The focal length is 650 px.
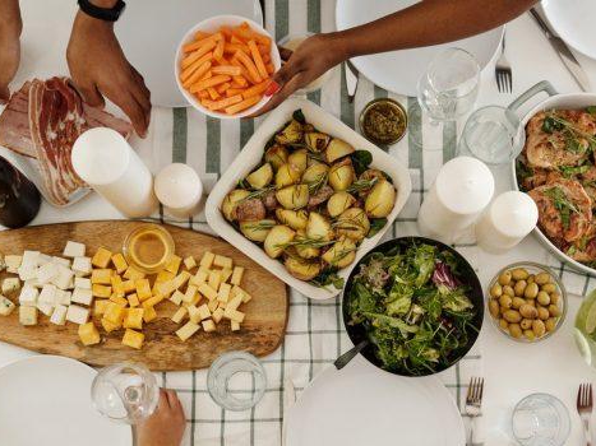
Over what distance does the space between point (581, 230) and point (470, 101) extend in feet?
1.14

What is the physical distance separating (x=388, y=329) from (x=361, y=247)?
0.16 metres

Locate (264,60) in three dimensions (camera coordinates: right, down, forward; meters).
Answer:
(-0.06, -0.32, 1.27)

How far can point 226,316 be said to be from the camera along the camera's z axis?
4.37 ft

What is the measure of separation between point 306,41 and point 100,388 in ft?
2.48

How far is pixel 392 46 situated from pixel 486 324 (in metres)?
0.60

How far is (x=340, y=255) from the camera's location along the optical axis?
126 centimetres

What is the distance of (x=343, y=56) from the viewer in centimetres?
125

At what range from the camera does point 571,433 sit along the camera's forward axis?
4.36 ft

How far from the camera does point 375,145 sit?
131 centimetres

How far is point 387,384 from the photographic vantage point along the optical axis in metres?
1.32

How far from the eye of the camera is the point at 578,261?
1.33 m

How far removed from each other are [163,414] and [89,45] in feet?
2.43

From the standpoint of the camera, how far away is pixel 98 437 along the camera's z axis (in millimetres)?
1332

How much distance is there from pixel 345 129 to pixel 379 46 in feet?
0.57

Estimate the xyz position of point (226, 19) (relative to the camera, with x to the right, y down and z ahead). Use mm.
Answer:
(-137, -393, 1265)

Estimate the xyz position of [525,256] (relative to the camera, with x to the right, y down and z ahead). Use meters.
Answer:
(0.49, 0.07, 1.39)

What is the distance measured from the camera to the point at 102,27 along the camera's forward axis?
1293mm
